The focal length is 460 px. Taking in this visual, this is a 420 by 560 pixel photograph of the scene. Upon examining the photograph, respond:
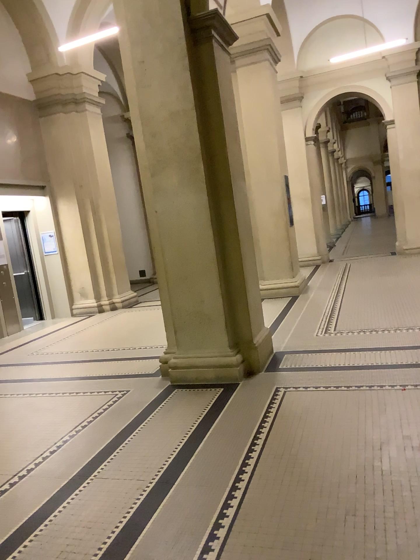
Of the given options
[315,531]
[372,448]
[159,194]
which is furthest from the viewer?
[159,194]

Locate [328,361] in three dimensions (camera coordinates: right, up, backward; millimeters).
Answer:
(1098, -802, -4277)

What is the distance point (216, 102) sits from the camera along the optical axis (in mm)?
4152

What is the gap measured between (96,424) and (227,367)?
4.12ft

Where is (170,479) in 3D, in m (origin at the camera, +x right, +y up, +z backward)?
(-0.22, -1.18, -2.68)

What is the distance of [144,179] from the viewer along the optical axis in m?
4.30

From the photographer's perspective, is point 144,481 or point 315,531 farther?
point 144,481

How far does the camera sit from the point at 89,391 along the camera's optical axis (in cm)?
442

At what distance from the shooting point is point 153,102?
4.13 metres

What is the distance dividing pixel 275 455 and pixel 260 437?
0.25 meters

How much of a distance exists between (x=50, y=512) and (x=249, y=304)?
2.45 m

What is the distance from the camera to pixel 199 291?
14.0 feet

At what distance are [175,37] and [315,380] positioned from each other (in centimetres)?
315

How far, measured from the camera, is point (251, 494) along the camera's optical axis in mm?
2412

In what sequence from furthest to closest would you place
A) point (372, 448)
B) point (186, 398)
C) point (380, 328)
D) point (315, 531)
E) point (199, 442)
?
point (380, 328) > point (186, 398) > point (199, 442) > point (372, 448) > point (315, 531)

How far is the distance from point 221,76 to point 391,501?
3621 millimetres

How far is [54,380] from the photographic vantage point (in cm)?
494

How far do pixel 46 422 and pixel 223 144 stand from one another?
9.28 feet

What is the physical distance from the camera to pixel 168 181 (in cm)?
419

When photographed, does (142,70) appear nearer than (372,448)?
No

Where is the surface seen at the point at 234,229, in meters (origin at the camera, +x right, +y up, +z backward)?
(0.23, 0.41, -4.30)

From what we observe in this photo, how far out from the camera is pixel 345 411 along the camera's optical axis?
126 inches

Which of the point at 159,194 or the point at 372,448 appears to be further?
the point at 159,194
